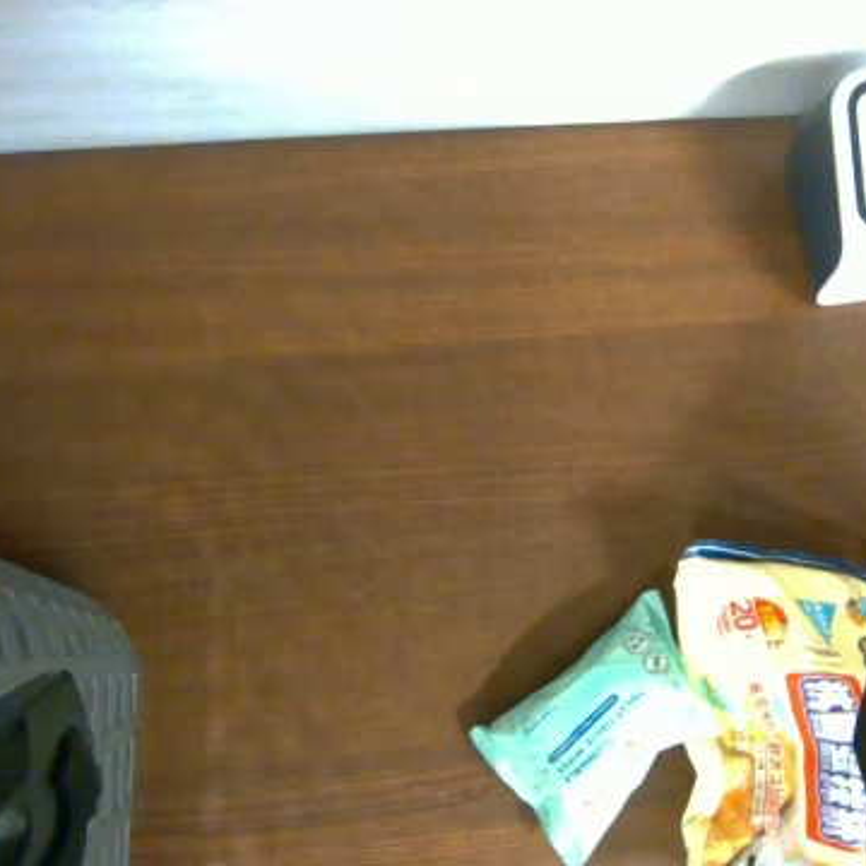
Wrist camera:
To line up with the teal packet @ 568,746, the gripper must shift right.
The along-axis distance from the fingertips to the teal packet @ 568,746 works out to 9.0 in.
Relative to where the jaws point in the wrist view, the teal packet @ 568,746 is 10.2 in down.
